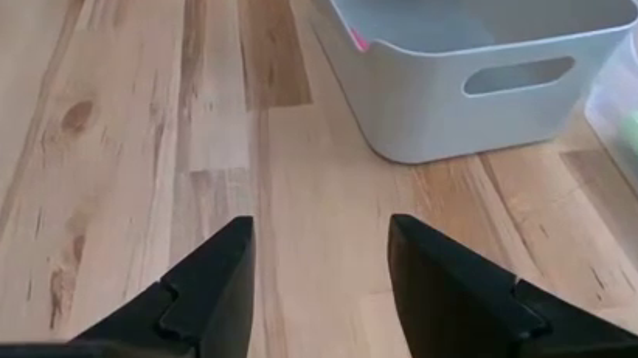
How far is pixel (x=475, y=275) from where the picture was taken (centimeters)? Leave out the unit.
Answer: 7.8
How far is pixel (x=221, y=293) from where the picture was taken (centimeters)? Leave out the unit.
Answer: 7.1
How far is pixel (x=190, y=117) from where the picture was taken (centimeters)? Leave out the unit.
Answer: 31.4
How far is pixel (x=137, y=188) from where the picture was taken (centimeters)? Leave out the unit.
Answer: 27.4
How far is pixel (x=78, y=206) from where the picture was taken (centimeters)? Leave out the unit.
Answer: 26.3
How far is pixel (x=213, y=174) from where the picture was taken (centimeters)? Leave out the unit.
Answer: 28.3
